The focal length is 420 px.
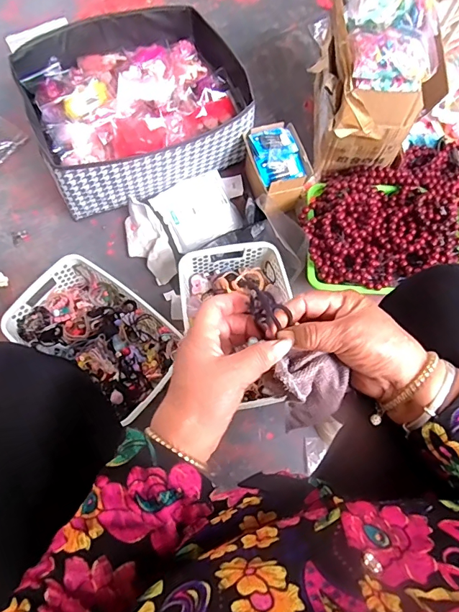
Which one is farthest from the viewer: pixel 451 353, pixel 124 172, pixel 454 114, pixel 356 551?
pixel 454 114

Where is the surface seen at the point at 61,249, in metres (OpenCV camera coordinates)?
(-0.356, -0.120, 0.891)

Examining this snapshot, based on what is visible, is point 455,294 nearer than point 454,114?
Yes

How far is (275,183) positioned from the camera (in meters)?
0.835

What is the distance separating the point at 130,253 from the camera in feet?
2.908

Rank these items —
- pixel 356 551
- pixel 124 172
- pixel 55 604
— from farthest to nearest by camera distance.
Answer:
pixel 124 172
pixel 55 604
pixel 356 551

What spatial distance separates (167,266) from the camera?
0.874 metres

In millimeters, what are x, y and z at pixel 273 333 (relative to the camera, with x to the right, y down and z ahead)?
(35, 22, 336)

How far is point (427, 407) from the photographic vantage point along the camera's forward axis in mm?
312

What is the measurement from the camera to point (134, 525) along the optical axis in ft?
0.878

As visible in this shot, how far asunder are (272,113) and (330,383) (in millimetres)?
880

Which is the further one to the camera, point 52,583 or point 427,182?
point 427,182

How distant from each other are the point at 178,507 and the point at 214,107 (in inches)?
31.44

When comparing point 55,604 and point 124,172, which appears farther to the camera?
point 124,172

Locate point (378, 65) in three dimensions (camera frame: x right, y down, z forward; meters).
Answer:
(0.253, -0.406, 0.713)

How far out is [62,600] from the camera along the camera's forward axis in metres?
0.251

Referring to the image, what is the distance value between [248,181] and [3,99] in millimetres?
618

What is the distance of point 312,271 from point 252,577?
0.644m

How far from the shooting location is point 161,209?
898 millimetres

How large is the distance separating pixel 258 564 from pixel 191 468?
7.6cm

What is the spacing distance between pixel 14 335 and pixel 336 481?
0.584 metres

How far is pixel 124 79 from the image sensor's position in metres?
0.871

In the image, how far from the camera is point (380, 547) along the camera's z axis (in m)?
0.232
